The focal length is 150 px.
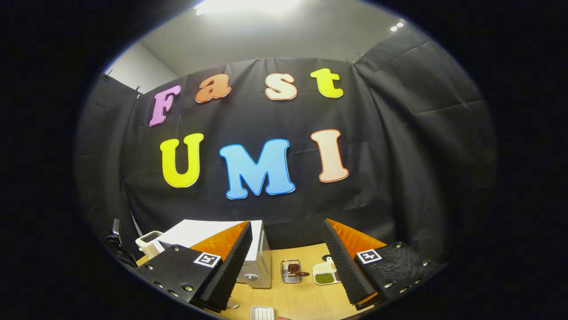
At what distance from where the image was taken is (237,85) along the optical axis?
0.665 metres

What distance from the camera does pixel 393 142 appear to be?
23.56 inches

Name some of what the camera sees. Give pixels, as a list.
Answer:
- white tray (262, 313)

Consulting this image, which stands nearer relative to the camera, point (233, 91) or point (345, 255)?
point (345, 255)

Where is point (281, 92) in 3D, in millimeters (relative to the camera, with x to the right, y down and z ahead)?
(-18, -440, 693)

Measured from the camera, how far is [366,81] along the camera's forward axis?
677 mm

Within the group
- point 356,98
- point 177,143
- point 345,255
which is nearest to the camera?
point 345,255

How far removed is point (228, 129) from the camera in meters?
0.643

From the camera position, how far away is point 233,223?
519mm

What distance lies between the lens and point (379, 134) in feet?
2.173

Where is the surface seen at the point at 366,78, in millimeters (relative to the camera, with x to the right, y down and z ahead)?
(553, -646, 666)

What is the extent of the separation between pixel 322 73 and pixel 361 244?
1002 mm

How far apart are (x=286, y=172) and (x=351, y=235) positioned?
1.825 feet

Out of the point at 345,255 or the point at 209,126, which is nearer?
the point at 345,255

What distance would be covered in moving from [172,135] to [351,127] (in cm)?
100.5

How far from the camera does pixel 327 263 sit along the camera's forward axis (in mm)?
425

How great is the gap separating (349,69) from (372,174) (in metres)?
0.859

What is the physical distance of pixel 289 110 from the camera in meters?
0.686
